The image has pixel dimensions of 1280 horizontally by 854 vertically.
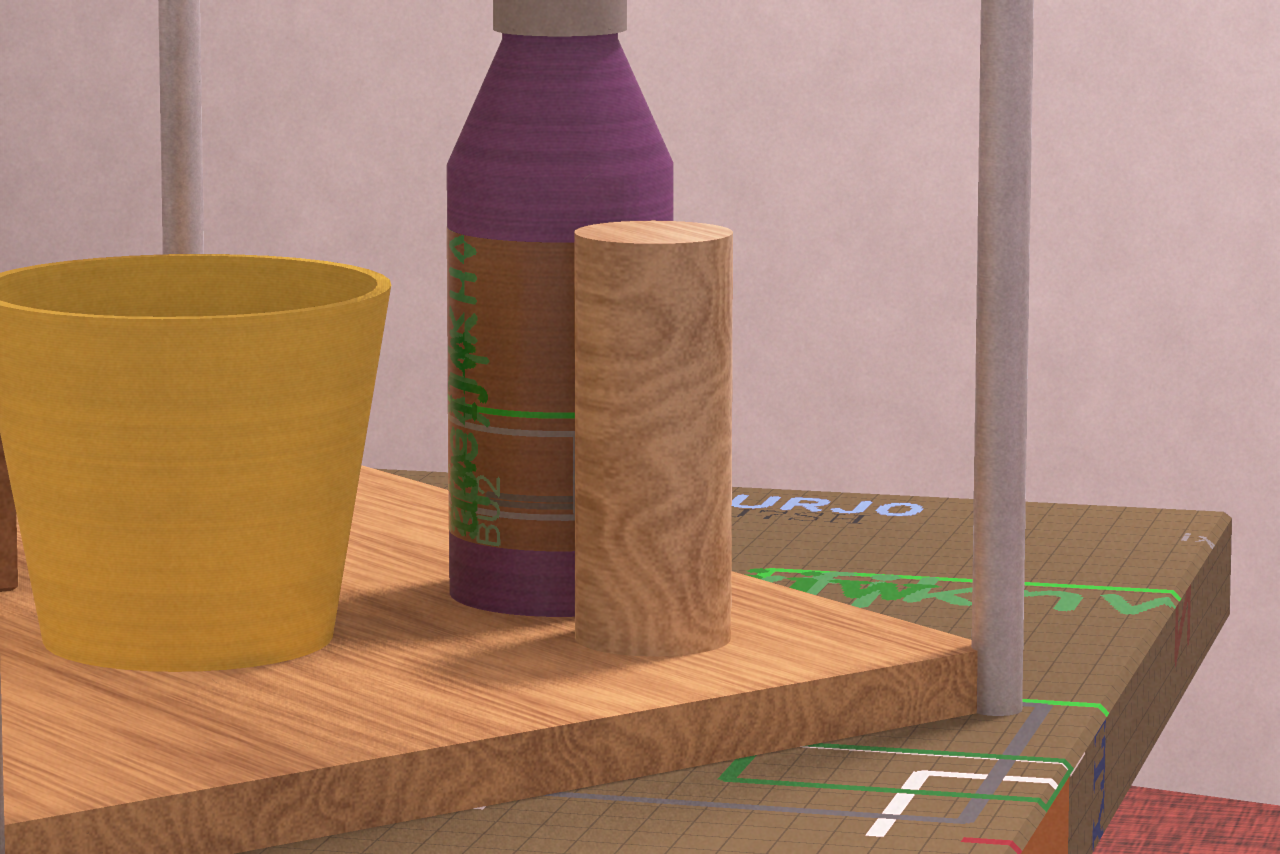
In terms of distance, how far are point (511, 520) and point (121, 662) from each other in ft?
0.326

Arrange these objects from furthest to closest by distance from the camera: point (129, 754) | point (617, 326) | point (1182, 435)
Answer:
1. point (1182, 435)
2. point (617, 326)
3. point (129, 754)

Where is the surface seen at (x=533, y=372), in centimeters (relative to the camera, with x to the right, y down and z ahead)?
(-2.4, -1.2, 104.8)

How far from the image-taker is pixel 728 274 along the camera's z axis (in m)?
1.017

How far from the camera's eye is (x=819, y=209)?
3466mm

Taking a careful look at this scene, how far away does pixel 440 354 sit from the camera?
3.642 metres

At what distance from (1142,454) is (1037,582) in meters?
2.233

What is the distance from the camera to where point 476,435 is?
105.8 centimetres

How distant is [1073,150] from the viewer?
3.362m

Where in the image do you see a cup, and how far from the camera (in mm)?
(187, 451), 990 mm

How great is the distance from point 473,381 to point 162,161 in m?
0.253

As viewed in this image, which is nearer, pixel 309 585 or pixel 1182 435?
pixel 309 585

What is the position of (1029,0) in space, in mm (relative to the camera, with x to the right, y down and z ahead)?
(82, -90, 1000)

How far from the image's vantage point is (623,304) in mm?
1008

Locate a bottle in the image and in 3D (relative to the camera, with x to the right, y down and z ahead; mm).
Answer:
[515, 286], at (-28, -31, 1046)

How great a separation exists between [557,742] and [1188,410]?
7.960 ft

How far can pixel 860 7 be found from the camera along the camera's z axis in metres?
3.424

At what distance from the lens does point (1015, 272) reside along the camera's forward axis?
100.9cm

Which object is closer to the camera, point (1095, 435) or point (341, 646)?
point (341, 646)
